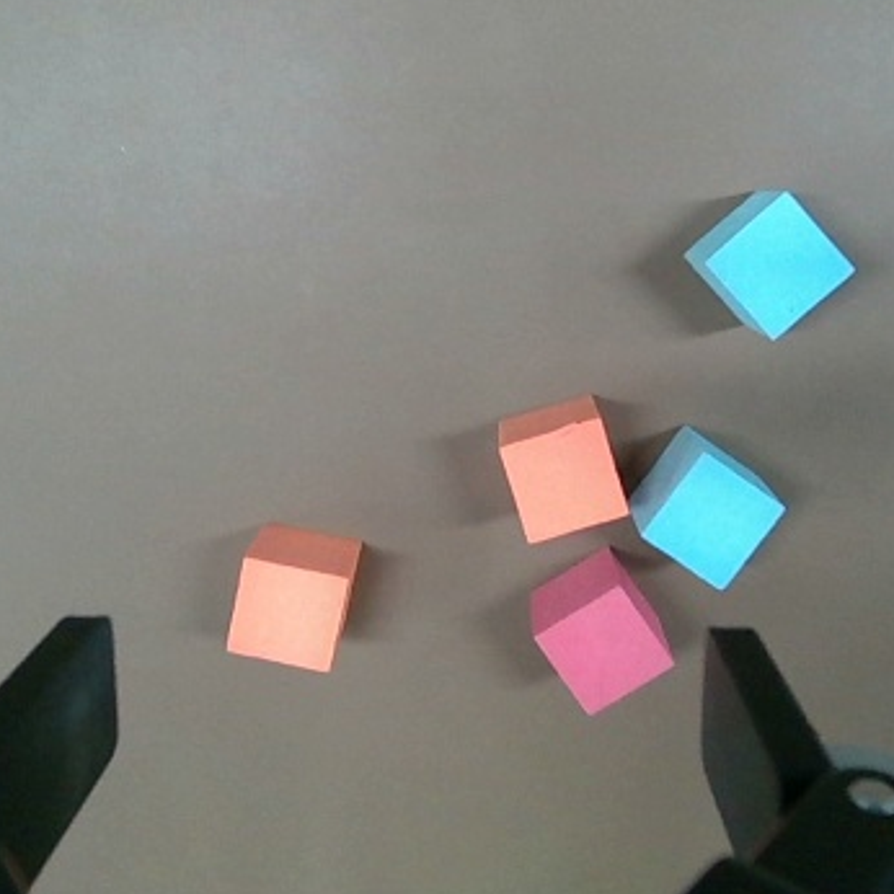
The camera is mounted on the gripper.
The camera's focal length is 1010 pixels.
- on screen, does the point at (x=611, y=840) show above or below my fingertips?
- The point at (x=611, y=840) appears below the fingertips in the frame.
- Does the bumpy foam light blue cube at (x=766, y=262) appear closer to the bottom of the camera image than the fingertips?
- No.
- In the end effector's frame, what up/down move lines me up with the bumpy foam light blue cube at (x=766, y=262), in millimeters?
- The up/down move of the end effector in its own frame that lines it up with the bumpy foam light blue cube at (x=766, y=262) is 49 mm up.
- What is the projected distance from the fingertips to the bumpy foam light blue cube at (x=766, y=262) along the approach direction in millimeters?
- Counting only the direction the gripper points, the bumpy foam light blue cube at (x=766, y=262) is ahead of the jaw tips by 387 mm.
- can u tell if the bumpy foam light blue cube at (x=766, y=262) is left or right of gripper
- Compared with the jaws, the bumpy foam light blue cube at (x=766, y=262) is off to the right.
